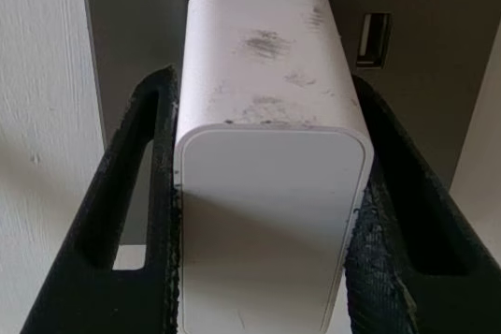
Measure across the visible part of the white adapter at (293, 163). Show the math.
Actual span ≈ 3.0 cm
Edge pixels: (174, 163), (371, 163)
Span in pixels = 371 - 174 = 197 px
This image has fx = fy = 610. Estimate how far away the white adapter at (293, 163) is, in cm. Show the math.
Distance = focal length × actual span / span in pixels = 610 × 3.0 / 197 = 9.3 cm
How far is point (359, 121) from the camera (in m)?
0.093
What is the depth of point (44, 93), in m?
0.150
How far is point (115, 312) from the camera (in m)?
0.073
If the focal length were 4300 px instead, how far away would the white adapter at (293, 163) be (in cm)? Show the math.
Distance = focal length × actual span / span in pixels = 4300 × 3.0 / 197 = 65.5 cm
